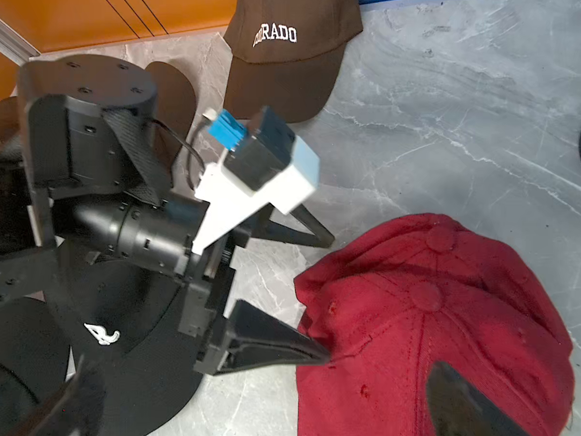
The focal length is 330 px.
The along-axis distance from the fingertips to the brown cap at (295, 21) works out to 37.6 cm.
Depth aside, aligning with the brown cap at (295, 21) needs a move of 3.4 cm to the right and 8.7 cm up.
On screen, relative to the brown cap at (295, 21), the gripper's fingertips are lower.
